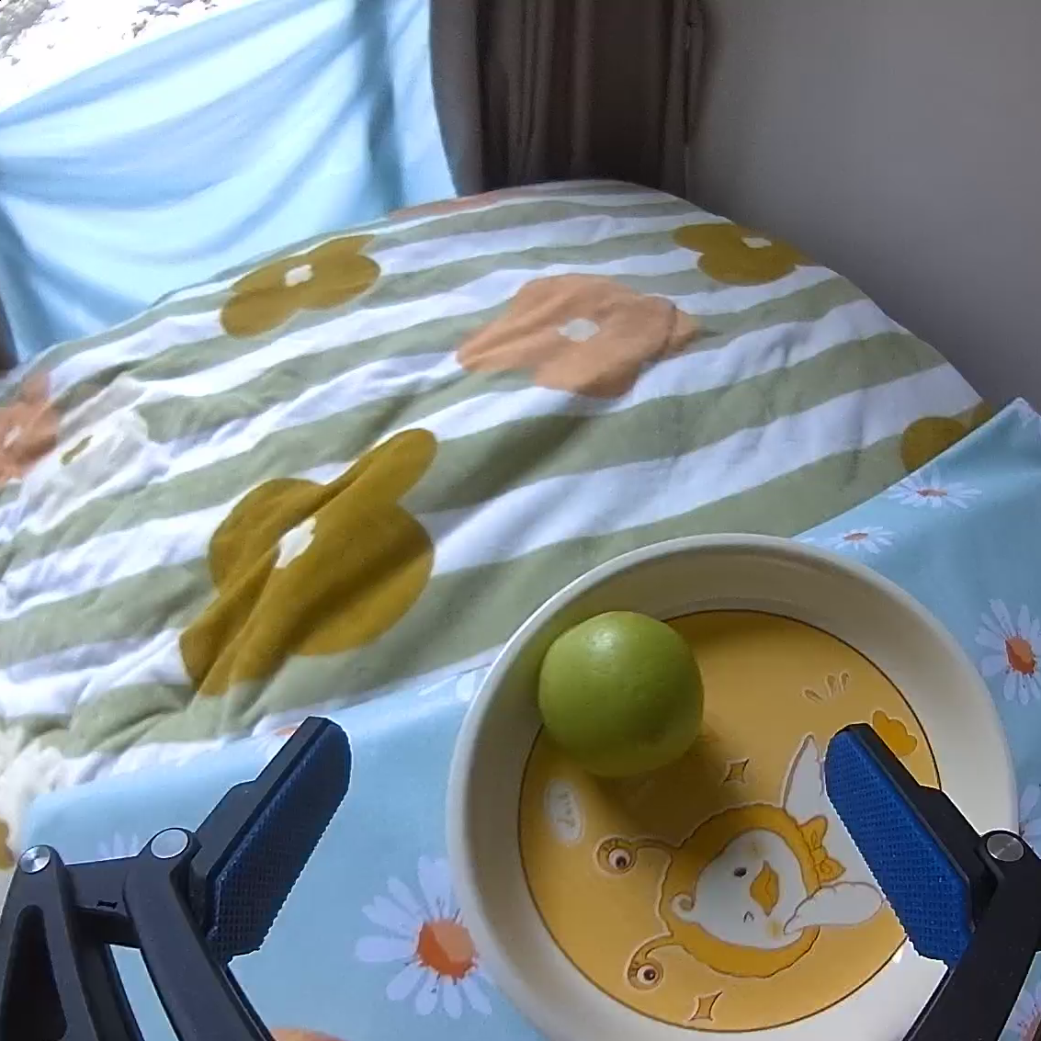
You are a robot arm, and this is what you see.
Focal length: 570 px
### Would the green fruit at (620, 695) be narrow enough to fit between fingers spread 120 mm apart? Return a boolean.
True

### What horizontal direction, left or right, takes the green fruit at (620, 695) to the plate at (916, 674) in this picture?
Right.

